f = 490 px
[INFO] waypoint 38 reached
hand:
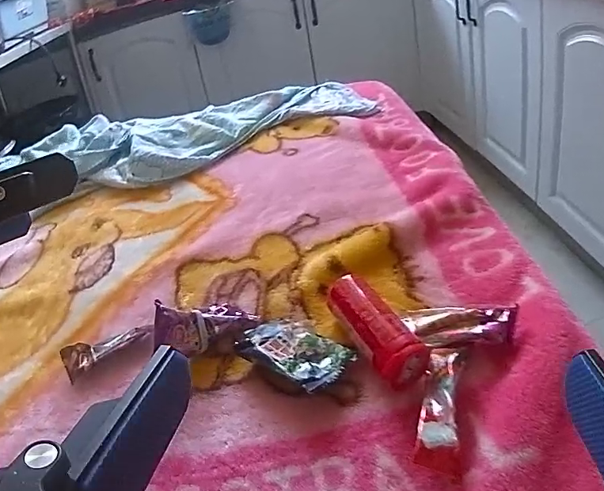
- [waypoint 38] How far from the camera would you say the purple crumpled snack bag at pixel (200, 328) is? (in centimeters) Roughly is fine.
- 35 cm
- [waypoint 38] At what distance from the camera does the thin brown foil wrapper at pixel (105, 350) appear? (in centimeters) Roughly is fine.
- 36 cm
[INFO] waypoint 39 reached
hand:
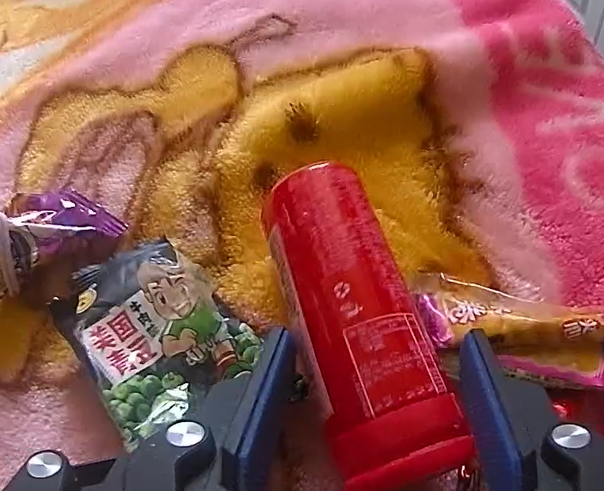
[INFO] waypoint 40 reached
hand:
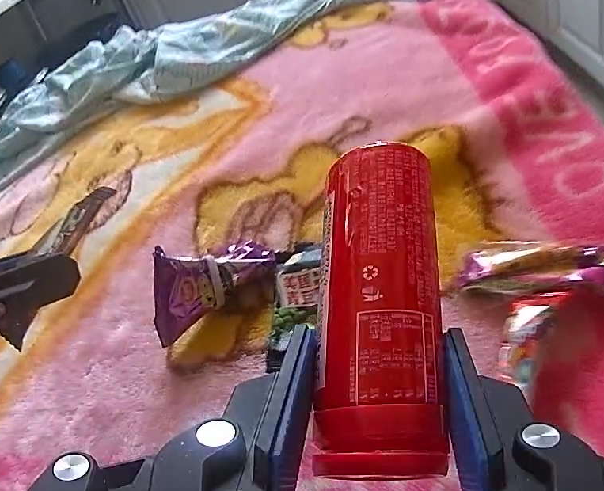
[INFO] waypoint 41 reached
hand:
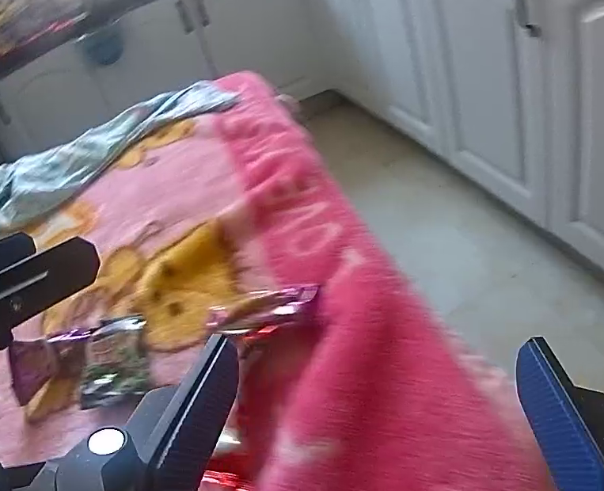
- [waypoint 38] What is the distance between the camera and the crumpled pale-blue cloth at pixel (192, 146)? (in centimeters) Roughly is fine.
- 67 cm
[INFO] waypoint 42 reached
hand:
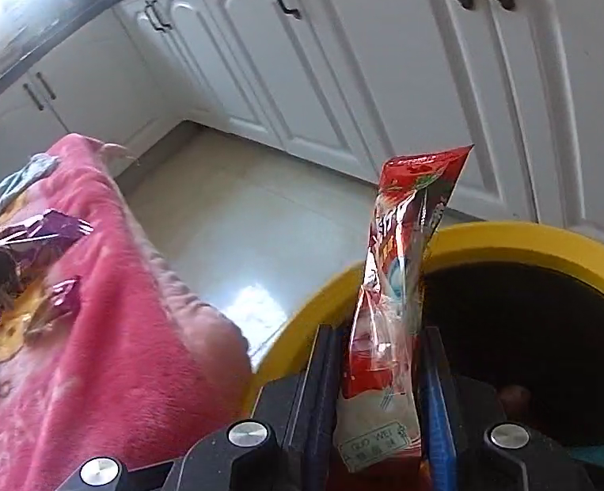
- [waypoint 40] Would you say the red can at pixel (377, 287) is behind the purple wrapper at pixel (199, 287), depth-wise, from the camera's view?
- no
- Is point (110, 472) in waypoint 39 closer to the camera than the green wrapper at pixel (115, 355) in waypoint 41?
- yes
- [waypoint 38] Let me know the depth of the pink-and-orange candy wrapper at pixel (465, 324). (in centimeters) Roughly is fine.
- 30 cm
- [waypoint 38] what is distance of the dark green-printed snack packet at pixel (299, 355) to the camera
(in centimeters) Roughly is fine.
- 32 cm
